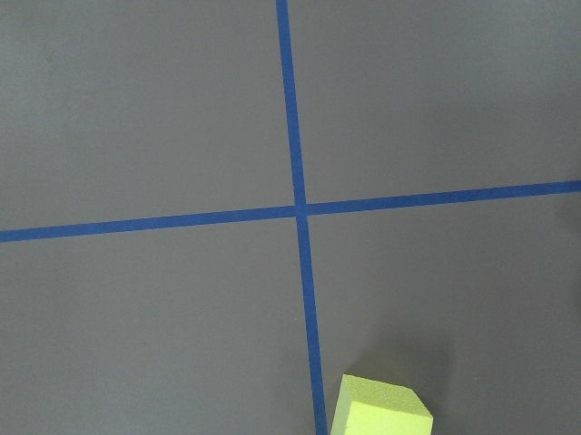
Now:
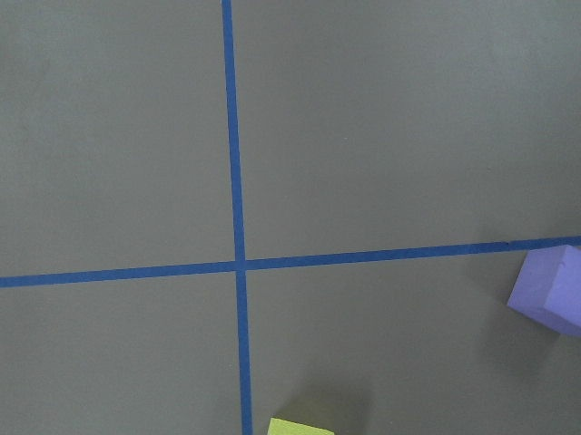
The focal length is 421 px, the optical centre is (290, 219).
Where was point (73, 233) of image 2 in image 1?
[115, 178]
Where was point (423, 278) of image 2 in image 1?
[509, 221]
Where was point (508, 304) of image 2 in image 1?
out of view
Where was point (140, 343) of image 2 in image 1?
[195, 296]
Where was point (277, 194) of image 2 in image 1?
[341, 129]
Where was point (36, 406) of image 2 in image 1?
[88, 364]
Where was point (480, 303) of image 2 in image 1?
[573, 247]
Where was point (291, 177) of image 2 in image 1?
[357, 108]
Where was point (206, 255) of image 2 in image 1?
[263, 199]
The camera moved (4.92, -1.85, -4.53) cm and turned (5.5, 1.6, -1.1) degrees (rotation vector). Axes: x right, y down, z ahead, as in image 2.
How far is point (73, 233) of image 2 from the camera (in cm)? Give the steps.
In image 1: (115, 178)
Lens distortion: small
With the camera's turn undone = (115, 178) rotated by (-5.5, -1.6, 1.1) degrees = (102, 215)
Disparity in x = 102 - 73 = 29 px
Pixels from centre = 102 - 290 = -188 px
Depth = (focal length × move right - pixels from centre × move ahead) / disparity = (421 × 4.92 - (-188) × (-4.53)) / 29 = (2071.32 - 851.64) / 29 = 1219.68 / 29 = 42.1 cm
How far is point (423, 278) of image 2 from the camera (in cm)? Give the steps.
In image 1: (509, 221)
Lens distortion: small
With the camera's turn undone = (509, 221) rotated by (-5.5, -1.6, 1.1) degrees = (495, 265)
Disparity in x = 495 - 423 = 72 px
Pixels from centre = 495 - 290 = 205 px
Depth = (focal length × move right - pixels from centre × move ahead) / disparity = (421 × 4.92 - 205 × (-4.53)) / 72 = (2071.32 - (-928.65)) / 72 = 2999.97 / 72 = 41.7 cm
